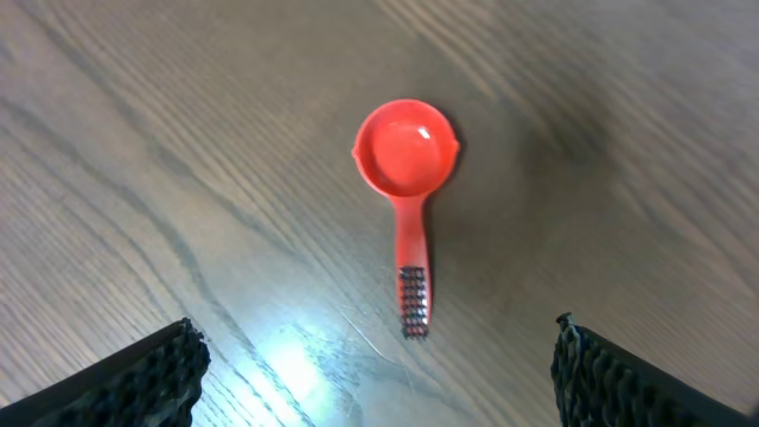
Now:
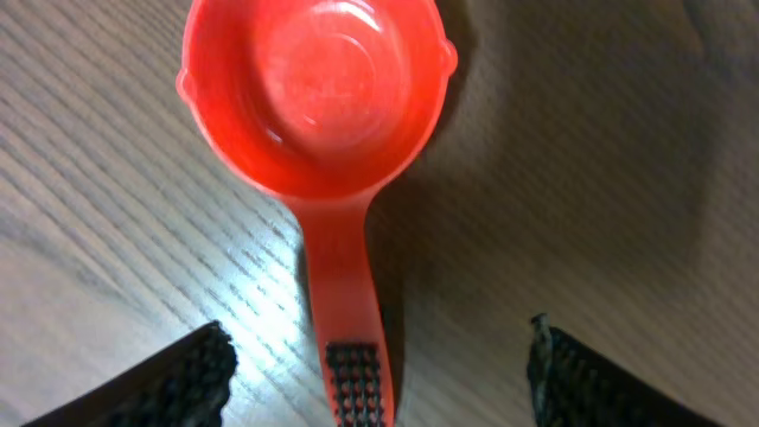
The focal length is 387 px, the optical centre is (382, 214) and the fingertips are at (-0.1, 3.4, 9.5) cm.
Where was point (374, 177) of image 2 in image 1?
[424, 190]
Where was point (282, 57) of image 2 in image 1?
[384, 147]
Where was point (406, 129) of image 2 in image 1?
[437, 174]
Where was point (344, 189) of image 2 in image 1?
[411, 193]
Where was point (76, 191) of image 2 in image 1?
[279, 201]
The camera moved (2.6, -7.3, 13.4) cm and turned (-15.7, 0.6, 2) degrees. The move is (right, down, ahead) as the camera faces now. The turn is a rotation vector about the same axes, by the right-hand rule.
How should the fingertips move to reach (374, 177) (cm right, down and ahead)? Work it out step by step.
In image 1: (424, 190)
Lens distortion: small
With the camera's turn undone = (424, 190) rotated by (15.7, -0.6, -2) degrees = (419, 77)
Shift in y = 77 - 177 = -100 px
Pixels from centre = 77 - 214 = -137 px
Depth = (focal length × move down - pixels from centre × move ahead) / shift = (387 × (-7.3) - (-137) × 13.4) / (-100) = (-2825.1 - (-1835.8)) / (-100) = -989.3 / (-100) = 9.9 cm
Right of the camera = (x - centre x) × depth / focal length = (374 - 382) × 9.9 / 387 = -0.2 cm
Down from the camera = (y - centre y) × depth / focal length = (177 - 214) × 9.9 / 387 = -0.9 cm
From the fingertips = (right, down, depth) - fingertips = (-0.2, -0.9, 9.9) - (-0.1, 3.4, 9.5) = (-0.1, -4.3, 0.4) cm
If I closed now, would that point be between the fingertips? no
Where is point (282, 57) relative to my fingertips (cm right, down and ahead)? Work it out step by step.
In image 1: (384, 147)
Lens distortion: small
With the camera's turn undone = (384, 147) rotated by (15.7, -0.6, -2) degrees = (375, 29)
Shift in x = 375 - 282 = 93 px
Pixels from centre = 375 - 382 = -7 px
Depth = (focal length × move right - pixels from centre × move ahead) / shift = (387 × 2.6 - (-7) × 13.4) / 93 = (1006.2 - (-93.8)) / 93 = 1100 / 93 = 11.8 cm
Right of the camera = (x - centre x) × depth / focal length = (282 - 382) × 11.8 / 387 = -3.0 cm
Down from the camera = (y - centre y) × depth / focal length = (57 - 214) × 11.8 / 387 = -4.8 cm
From the fingertips = (right, down, depth) - fingertips = (-3.0, -4.8, 11.8) - (-0.1, 3.4, 9.5) = (-2.9, -8.2, 2.3) cm
If I closed now, would that point be between the fingertips? no
